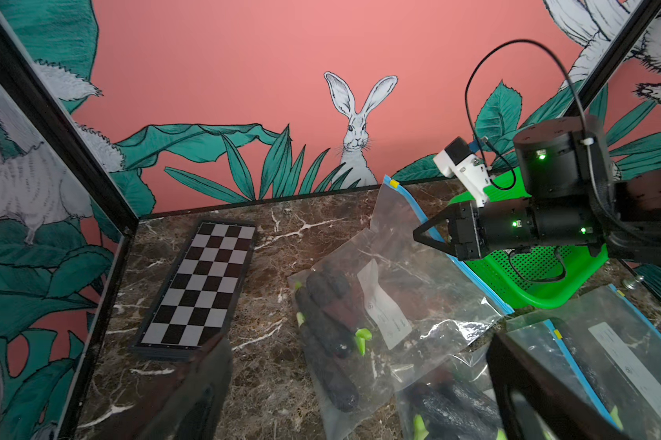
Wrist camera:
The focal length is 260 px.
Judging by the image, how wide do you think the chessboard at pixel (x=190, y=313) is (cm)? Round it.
14 cm.
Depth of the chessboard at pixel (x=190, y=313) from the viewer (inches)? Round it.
17 in.
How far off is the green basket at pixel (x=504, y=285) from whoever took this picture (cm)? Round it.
49 cm.
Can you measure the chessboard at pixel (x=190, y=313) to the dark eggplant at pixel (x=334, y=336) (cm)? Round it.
24 cm.
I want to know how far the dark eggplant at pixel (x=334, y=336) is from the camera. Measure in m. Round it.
0.45 m.
